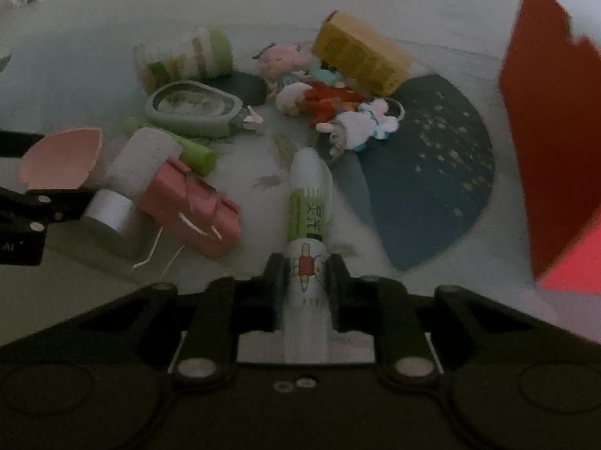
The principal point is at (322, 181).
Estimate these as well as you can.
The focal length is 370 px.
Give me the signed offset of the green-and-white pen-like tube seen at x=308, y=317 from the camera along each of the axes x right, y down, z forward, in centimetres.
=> (0.0, 5.2, 13.0)
